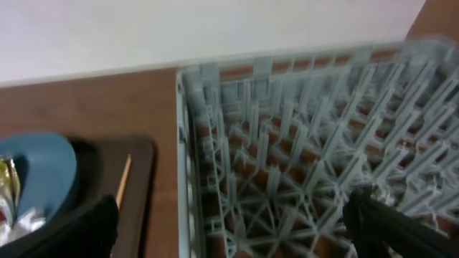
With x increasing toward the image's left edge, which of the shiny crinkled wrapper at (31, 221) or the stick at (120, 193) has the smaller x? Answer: the stick
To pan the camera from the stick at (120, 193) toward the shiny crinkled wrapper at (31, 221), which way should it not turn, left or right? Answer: right
